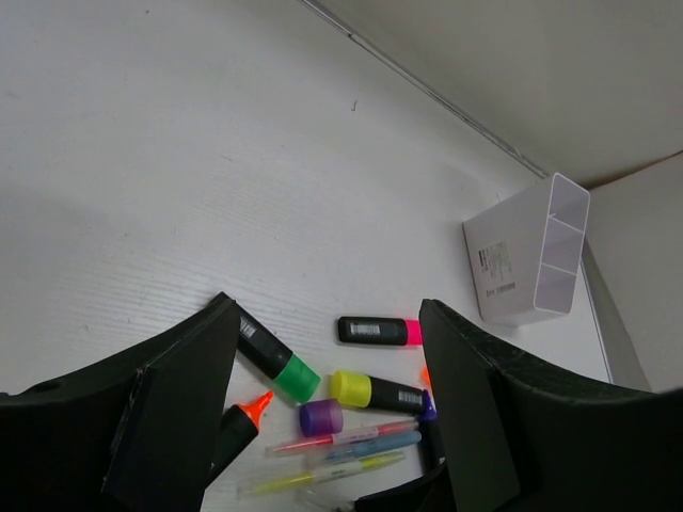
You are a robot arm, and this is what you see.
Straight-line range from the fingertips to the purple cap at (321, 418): 19.9 centimeters.
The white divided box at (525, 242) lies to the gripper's right.
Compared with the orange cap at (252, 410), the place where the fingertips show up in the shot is higher.
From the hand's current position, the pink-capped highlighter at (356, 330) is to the right.
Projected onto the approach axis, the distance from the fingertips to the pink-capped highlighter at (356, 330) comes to 10.7 centimeters.
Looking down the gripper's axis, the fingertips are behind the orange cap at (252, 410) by 2.1 centimeters.
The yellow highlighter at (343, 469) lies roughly 23.4 centimeters from the fingertips.
